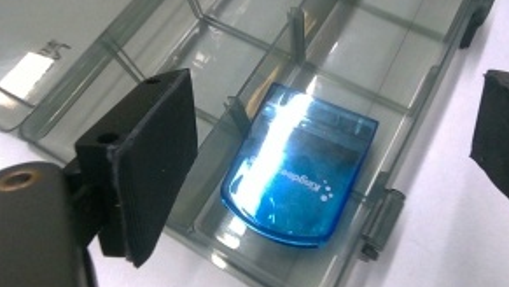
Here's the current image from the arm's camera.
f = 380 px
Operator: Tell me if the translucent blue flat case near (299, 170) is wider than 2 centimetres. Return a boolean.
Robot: true
